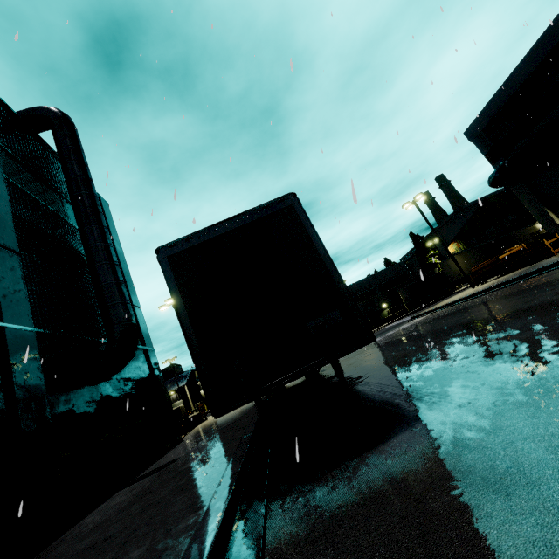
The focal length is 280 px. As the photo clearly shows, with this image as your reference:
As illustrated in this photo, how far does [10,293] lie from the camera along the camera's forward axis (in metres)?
7.46

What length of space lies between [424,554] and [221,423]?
44.3ft

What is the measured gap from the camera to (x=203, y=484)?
477cm

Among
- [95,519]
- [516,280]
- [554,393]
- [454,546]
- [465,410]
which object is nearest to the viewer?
[454,546]

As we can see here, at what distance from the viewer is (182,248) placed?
4.68 metres

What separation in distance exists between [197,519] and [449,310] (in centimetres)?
1953

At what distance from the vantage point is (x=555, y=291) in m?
8.22

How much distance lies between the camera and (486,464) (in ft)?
7.80

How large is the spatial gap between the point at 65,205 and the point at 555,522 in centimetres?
1724

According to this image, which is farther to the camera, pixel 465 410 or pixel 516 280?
pixel 516 280

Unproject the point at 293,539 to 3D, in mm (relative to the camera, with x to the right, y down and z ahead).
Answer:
(127, 2437, 2621)

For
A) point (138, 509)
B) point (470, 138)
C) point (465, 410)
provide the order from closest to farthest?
1. point (465, 410)
2. point (138, 509)
3. point (470, 138)

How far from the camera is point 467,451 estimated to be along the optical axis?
106 inches

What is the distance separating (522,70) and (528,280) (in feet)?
42.6

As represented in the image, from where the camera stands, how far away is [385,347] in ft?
49.3

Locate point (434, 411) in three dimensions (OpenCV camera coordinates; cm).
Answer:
(218, 186, 392)

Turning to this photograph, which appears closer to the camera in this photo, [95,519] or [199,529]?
[199,529]

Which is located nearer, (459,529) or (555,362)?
(459,529)

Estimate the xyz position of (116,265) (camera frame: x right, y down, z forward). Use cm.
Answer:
(-624, -55, 1070)

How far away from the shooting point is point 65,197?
13.3 meters

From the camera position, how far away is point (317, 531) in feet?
8.41

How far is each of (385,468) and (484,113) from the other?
25196 mm

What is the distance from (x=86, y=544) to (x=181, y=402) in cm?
5425
